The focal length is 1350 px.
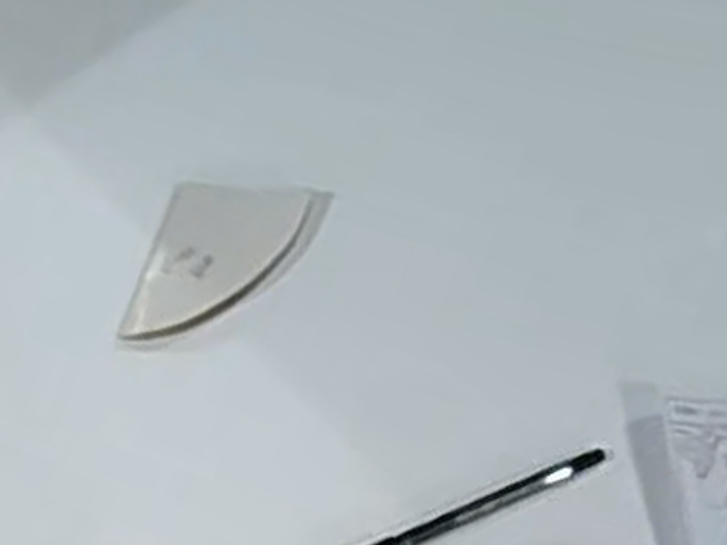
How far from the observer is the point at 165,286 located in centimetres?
65.7

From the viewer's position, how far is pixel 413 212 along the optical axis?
755 mm

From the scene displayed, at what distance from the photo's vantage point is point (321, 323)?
0.727 m

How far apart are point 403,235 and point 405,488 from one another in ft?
0.456

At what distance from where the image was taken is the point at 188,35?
742mm

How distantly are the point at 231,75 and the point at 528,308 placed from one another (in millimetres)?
204

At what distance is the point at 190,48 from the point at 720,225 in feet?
0.974

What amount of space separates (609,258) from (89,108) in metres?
0.289

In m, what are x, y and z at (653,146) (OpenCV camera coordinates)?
(0.154, -0.067, 0.771)

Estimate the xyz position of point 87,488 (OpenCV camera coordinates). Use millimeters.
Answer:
(-140, 110, 672)

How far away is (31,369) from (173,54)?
0.191 metres

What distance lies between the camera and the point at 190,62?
73.9cm

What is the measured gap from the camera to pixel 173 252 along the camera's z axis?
2.190 feet

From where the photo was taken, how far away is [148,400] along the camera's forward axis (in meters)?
0.696

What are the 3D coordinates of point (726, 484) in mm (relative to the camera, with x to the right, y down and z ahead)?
(161, 96, 635)

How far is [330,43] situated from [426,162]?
8.5 cm

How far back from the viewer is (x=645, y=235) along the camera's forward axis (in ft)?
2.466

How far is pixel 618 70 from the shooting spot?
78.4 centimetres
